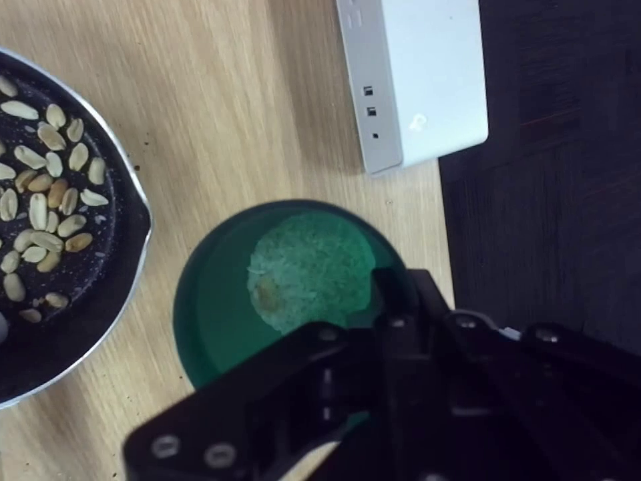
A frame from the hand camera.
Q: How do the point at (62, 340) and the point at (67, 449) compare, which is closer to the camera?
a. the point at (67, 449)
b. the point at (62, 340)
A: b. the point at (62, 340)
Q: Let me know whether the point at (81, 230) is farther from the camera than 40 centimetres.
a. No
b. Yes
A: a. No
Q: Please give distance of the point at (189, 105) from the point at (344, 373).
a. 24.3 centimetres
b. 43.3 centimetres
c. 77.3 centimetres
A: a. 24.3 centimetres
